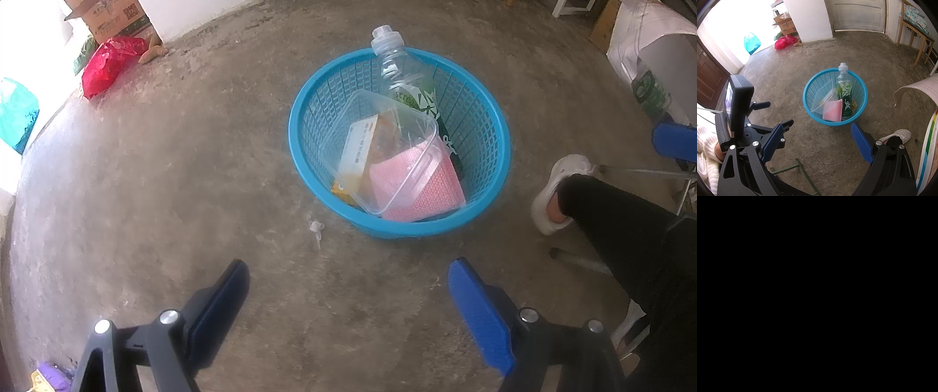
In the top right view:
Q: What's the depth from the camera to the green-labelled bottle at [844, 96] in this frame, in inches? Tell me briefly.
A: I'd say 13.7 in.
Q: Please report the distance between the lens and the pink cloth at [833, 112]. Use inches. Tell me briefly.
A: That's 12.9 in.
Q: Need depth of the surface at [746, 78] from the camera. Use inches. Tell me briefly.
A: Somewhere near 40.9 in.
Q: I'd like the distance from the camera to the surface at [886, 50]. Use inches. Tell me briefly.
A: I'd say 26.1 in.
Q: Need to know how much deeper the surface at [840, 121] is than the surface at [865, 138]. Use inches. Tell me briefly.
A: The surface at [840, 121] is farther by 9.4 in.
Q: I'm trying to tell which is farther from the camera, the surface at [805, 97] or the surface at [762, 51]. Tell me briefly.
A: It would be the surface at [762, 51].
